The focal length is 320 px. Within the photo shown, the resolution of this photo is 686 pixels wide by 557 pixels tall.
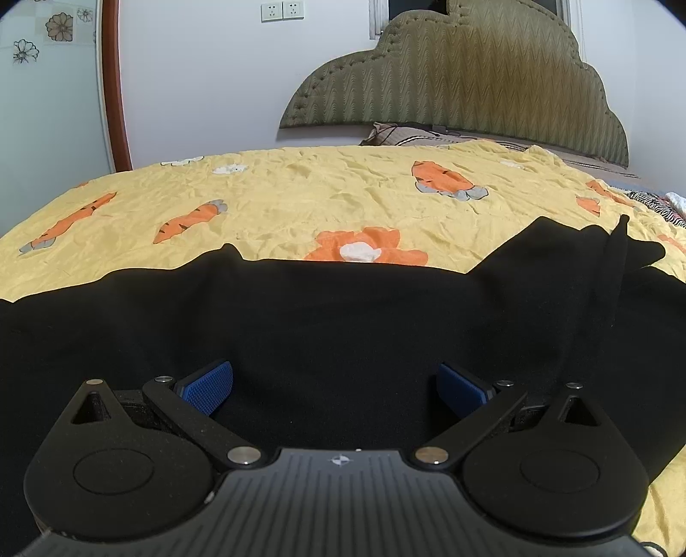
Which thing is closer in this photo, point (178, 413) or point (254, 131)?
point (178, 413)

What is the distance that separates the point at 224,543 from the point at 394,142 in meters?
1.098

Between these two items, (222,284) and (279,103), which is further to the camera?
(279,103)

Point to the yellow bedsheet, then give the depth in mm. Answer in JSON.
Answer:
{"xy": [325, 201], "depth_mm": 347}

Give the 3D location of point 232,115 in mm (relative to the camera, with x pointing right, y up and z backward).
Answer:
(-449, 721, -1145)

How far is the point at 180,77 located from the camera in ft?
3.301

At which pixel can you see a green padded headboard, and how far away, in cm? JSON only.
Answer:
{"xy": [463, 77], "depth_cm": 108.6}

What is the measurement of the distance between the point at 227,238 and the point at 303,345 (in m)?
0.166

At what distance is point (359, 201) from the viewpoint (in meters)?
0.345

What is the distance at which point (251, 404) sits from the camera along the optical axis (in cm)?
12.8

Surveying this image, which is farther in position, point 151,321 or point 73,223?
point 73,223

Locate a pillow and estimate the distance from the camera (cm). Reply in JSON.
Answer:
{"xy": [407, 135], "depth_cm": 99.2}

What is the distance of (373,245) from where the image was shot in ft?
0.850

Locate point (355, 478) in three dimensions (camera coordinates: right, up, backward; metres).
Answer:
(0.003, -0.037, -0.054)

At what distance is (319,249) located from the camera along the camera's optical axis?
0.825 ft

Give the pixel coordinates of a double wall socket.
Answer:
[282, 10]

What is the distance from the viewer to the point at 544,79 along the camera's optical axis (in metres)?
1.074

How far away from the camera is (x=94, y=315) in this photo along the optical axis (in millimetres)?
165

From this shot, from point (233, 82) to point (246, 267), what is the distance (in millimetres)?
1254

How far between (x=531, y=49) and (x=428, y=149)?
114.5 centimetres

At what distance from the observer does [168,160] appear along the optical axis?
120.4 centimetres
